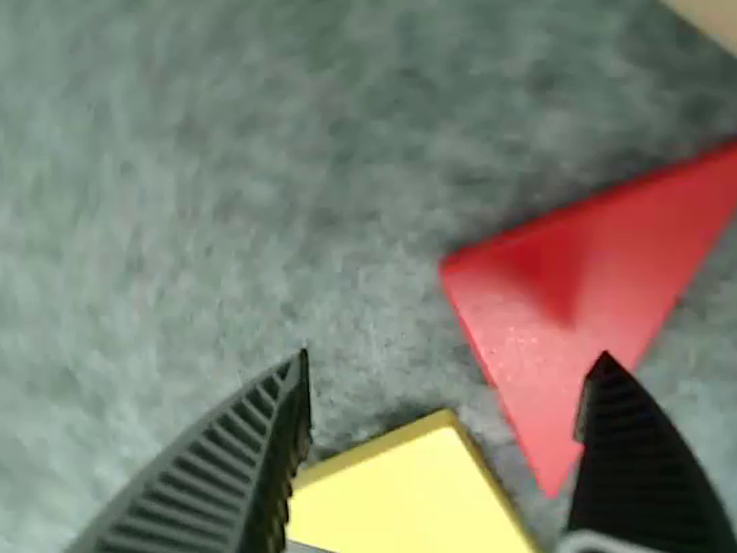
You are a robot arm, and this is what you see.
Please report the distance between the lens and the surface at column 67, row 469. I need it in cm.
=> 19.3 centimeters
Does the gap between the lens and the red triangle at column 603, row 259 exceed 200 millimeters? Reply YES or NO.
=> NO
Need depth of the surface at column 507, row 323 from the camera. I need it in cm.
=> 14.7 centimeters
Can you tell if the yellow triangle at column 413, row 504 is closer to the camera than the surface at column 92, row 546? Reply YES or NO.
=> NO
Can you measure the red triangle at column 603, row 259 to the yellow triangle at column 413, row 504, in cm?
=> 8.2 centimeters
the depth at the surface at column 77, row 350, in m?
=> 0.176 meters
